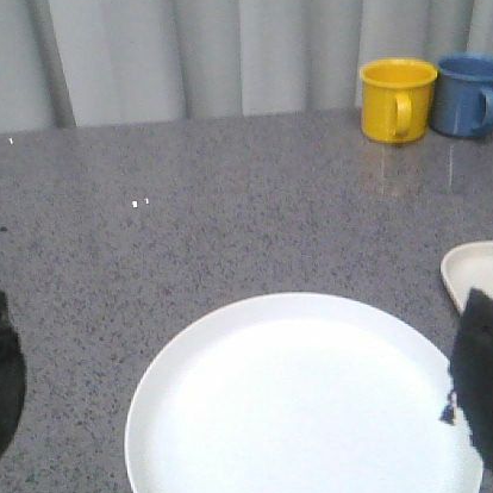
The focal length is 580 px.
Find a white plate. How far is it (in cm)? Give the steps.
Position in the image: (293, 405)
Edge pixels: (131, 405), (443, 405)
Span in pixels = 443 - 131 = 312 px
Actual span ≈ 17.5 cm
Distance = focal length * actual span / span in pixels = 580 * 17.5 / 312 = 32.5 cm
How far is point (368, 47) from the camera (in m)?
0.652
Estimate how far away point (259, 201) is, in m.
0.523
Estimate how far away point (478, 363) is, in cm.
9.1
